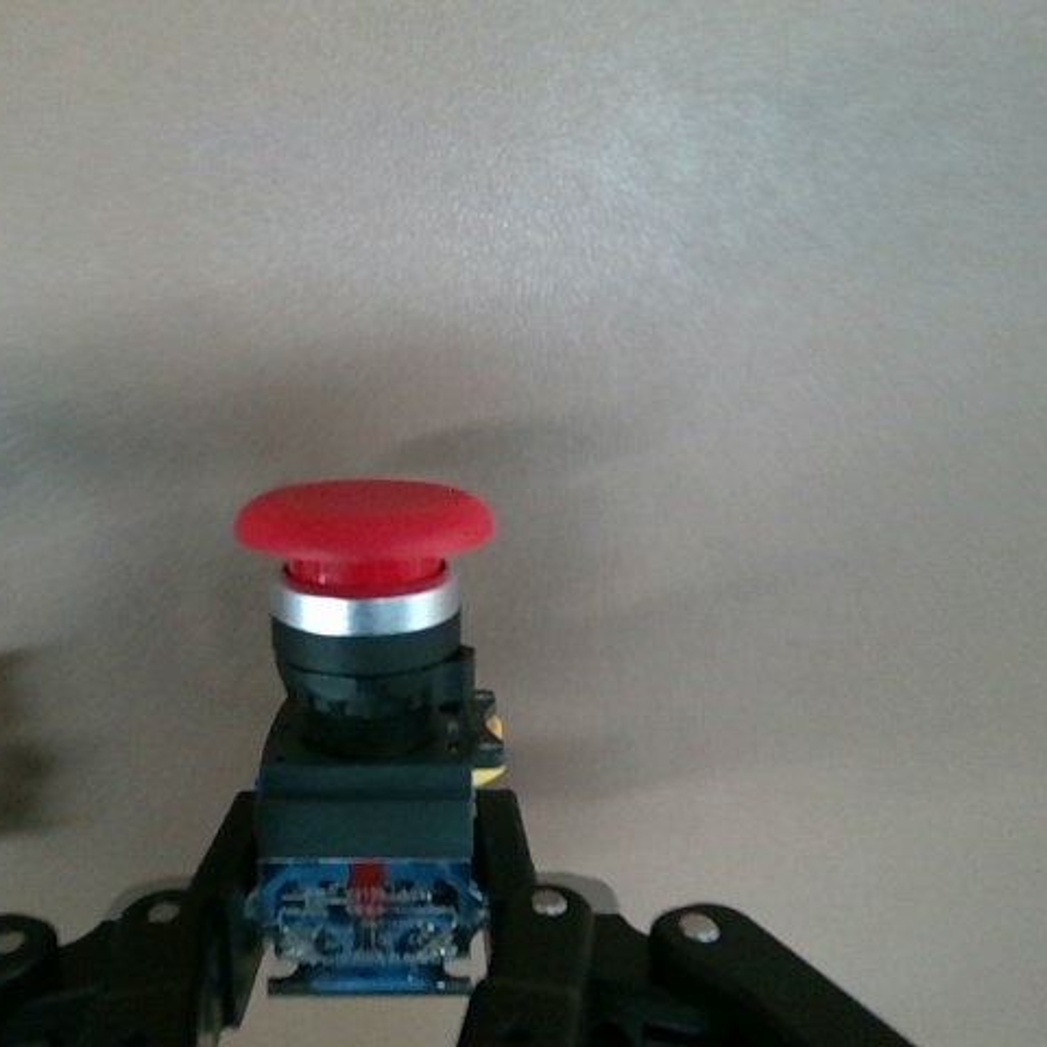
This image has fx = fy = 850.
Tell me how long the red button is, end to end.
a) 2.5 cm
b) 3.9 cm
b
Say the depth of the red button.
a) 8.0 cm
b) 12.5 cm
b
